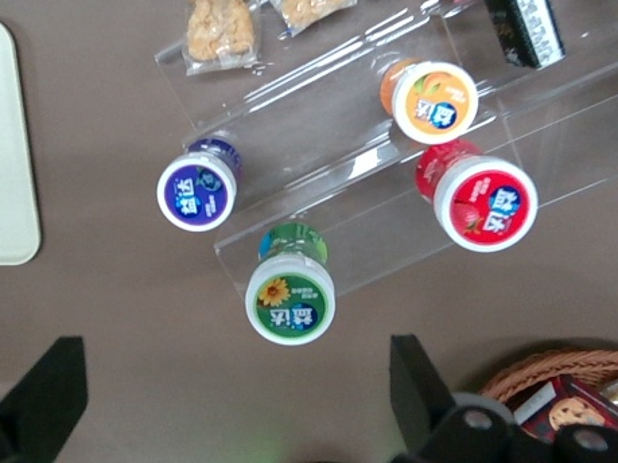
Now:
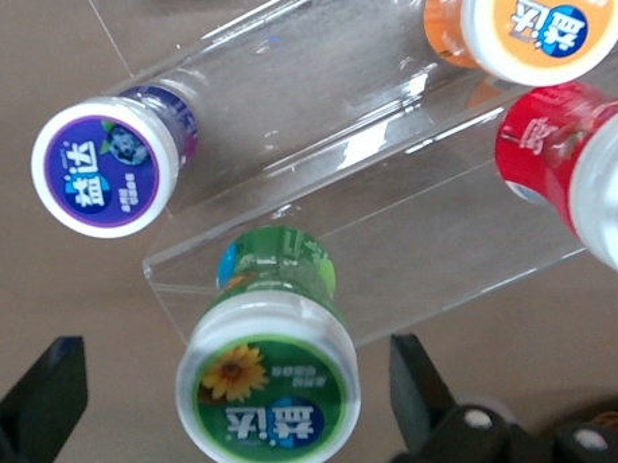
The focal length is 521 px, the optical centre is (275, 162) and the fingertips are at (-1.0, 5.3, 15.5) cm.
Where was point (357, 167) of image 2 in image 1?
[339, 187]
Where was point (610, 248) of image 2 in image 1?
[447, 229]
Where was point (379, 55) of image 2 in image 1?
[353, 116]
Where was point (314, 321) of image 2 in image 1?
[311, 267]
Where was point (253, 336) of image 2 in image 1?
[282, 274]
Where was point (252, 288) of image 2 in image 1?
[280, 253]
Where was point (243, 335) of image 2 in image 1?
[277, 274]
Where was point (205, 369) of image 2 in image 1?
[260, 290]
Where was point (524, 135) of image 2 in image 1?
[425, 171]
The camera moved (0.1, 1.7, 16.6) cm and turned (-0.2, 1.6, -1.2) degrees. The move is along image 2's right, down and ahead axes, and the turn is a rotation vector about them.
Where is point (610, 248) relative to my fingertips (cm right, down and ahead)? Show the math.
Same point in image 1: (447, 229)
Lens distortion: small
Without the rotation = (447, 229) rotated by (0.2, -1.6, 1.2) degrees = (430, 230)
Disparity in x = 430 − 610 = -180 px
Pixels from centre = 430 − 275 = 155 px
Depth = (focal length × move right − pixels from centre × move ahead) / disparity = (521 × 0.1 − 155 × 16.6) / (-180) = (52.1 − 2573) / (-180) = -2520.9 / (-180) = 14.0 cm
Right of the camera = (x − centre x) × depth / focal length = (610 − 275) × 14.0 / 521 = 9.0 cm
Down from the camera = (y − centre y) × depth / focal length = (248 − 162) × 14.0 / 521 = 2.3 cm
Offset = (right, down, depth) − fingertips = (9.0, 2.3, 14.0) − (-1.0, 5.3, 15.5) = (10.0, -3.0, -1.5) cm
Between the fingers? no
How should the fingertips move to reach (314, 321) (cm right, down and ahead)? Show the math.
Same point in image 1: (311, 267)
Lens distortion: small
Without the rotation = (311, 267) rotated by (0.2, -1.6, 1.2) degrees = (294, 266)
Disparity in y = 266 − 321 = -55 px
Pixels from centre = 266 − 162 = 104 px
Depth = (focal length × move down − pixels from centre × move ahead) / disparity = (521 × 1.7 − 104 × 16.6) / (-55) = (885.7 − 1726.4) / (-55) = -840.7 / (-55) = 15.3 cm
Right of the camera = (x − centre x) × depth / focal length = (314 − 275) × 15.3 / 521 = 1.1 cm
Down from the camera = (y − centre y) × depth / focal length = (321 − 162) × 15.3 / 521 = 4.7 cm
Offset = (right, down, depth) − fingertips = (1.1, 4.7, 15.3) − (-1.0, 5.3, 15.5) = (2.1, -0.6, -0.2) cm
Between the fingers? maybe
